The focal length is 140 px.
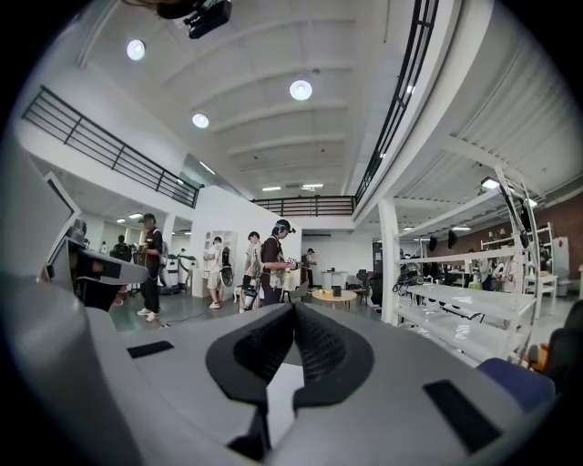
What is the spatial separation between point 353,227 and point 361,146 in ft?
9.987

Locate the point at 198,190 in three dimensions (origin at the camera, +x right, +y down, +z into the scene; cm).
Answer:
(-402.1, -178.8, 488.5)

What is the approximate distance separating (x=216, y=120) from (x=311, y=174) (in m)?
5.527

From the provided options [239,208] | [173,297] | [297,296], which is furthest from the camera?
[239,208]

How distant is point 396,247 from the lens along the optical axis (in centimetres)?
225.5

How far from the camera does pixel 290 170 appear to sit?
7454 mm

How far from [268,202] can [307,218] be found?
199.5 centimetres

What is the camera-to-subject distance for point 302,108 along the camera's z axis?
3.931m

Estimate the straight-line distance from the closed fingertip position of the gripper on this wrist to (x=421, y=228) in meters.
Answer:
2.225

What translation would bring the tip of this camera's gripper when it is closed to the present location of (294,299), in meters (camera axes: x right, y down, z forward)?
(-0.008, 1.202, 2.365)

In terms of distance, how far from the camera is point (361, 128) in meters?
3.679

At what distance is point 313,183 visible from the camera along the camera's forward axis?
8.460m

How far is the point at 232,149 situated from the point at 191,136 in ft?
6.677

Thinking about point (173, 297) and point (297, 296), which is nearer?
point (297, 296)

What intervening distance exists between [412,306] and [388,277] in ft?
2.484

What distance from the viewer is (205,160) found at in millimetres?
5233

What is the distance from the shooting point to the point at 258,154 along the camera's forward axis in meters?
6.230

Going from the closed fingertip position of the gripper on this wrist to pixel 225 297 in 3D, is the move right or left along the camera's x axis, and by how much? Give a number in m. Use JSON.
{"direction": "left", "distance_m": 1.962}

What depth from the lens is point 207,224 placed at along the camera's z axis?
14.001 ft

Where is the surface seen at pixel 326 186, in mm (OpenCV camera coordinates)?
(2019, -3103, 8584)

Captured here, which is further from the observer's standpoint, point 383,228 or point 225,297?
point 225,297

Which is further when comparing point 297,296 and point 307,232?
point 307,232

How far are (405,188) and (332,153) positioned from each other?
14.814 ft

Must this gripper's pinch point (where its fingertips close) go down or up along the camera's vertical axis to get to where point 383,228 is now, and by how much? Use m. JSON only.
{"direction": "up", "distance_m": 0.152}

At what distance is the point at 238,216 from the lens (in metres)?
4.166

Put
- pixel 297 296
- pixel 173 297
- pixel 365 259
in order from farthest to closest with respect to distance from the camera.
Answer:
pixel 365 259
pixel 173 297
pixel 297 296

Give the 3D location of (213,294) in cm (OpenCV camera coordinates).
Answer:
(-191.6, 142.2, 280.9)
